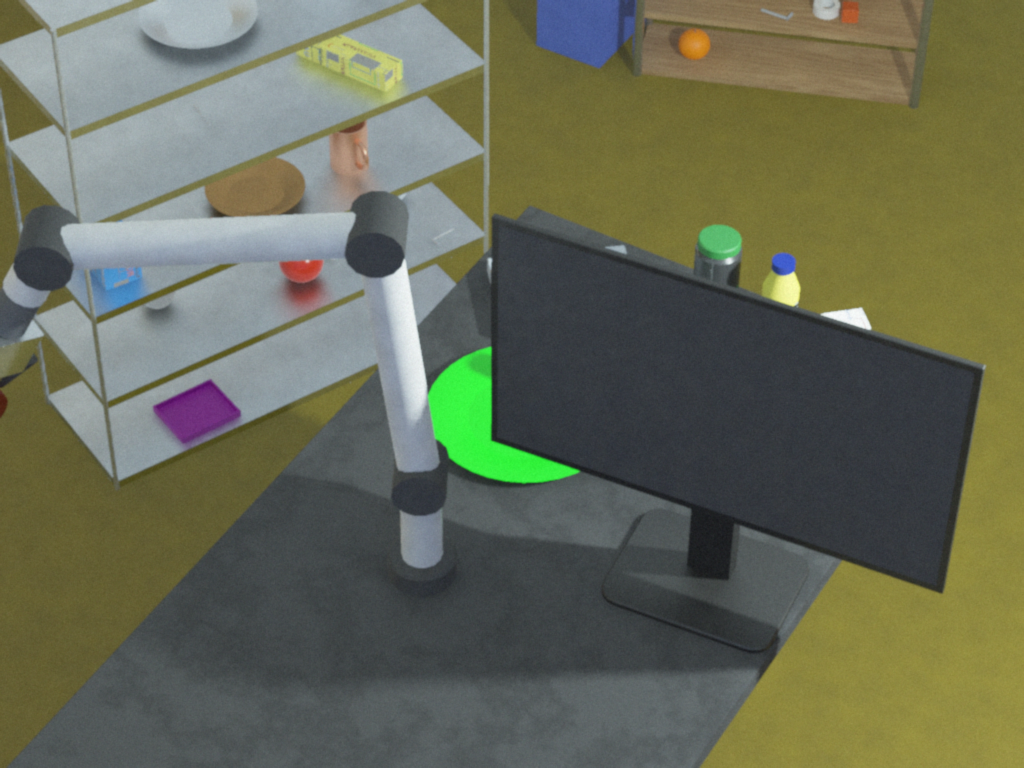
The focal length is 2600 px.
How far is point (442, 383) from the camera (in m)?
3.40
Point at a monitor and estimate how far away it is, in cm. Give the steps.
Location: (726, 428)
Opposite edges: (491, 392), (953, 535)
Span in pixels = √((953 − 491)² + (535 − 392)²) = 484 px
True span ≈ 57.3 cm
Depth = focal length × true span ÷ span in pixels = 2600 × 57.3 ÷ 484 = 307.8 cm
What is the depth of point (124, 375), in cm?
433.0
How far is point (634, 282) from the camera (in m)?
2.89
